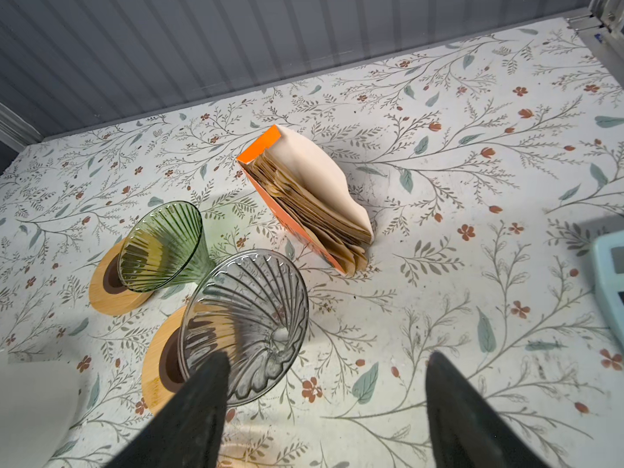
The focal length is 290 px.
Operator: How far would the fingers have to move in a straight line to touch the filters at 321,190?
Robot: 22.7cm
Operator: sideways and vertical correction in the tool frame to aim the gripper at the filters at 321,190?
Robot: left 0.3cm / down 4.4cm
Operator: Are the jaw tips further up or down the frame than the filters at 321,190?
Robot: down
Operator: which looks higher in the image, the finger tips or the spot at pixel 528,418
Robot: the finger tips
